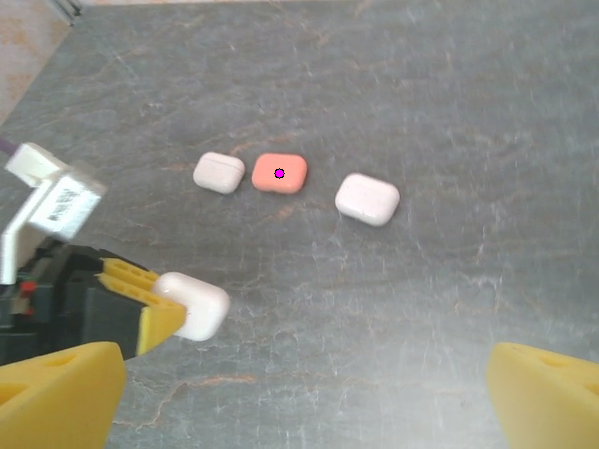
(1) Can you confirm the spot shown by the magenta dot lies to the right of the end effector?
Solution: no
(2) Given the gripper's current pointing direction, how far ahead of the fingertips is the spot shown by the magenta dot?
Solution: 12.2 inches
